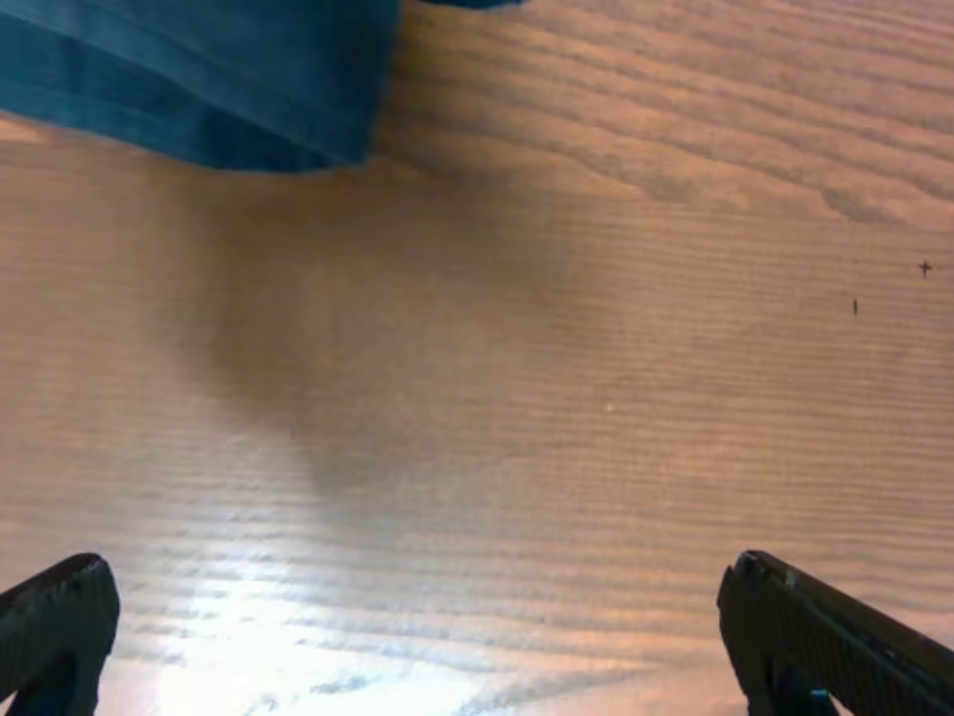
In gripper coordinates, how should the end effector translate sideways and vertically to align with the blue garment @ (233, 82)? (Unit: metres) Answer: left: 0.061 m; up: 0.061 m
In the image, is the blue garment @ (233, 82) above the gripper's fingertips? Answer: yes
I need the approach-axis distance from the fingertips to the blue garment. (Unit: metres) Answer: approximately 0.154 m
